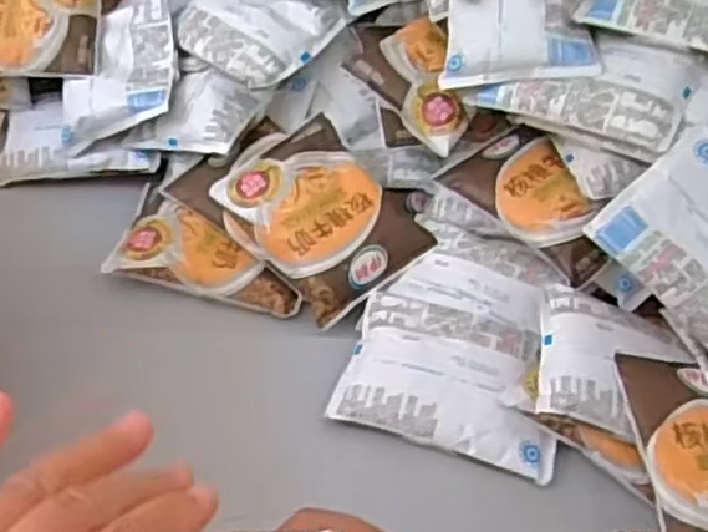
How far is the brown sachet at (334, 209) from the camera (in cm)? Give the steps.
Endpoints: (248, 151), (378, 286)
Real size ≈ 12.6 cm
Size in pixels = sqrt((378 - 248)^2 + (286 - 151)^2) = 187 px
Focal length ≈ 890 px
Distance = focal length * real size / size in pixels = 890 * 12.6 / 187 = 60.0 cm
